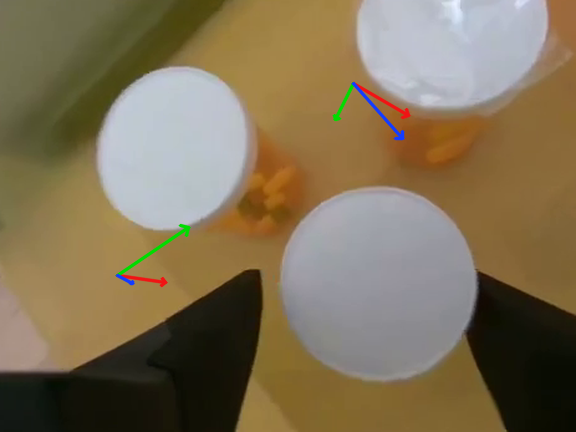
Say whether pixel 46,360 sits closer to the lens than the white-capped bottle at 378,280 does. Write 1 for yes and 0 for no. 0
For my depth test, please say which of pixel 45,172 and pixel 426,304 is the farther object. Pixel 45,172 is more distant.
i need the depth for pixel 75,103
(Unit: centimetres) The depth is 18.1 centimetres.
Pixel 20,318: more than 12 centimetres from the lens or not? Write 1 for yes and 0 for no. 1
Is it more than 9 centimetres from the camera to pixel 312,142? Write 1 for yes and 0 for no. 1
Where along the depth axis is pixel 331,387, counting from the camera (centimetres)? Maybe 15.4 centimetres.
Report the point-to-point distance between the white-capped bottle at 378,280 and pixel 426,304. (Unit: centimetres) Roughly 1.2 centimetres.
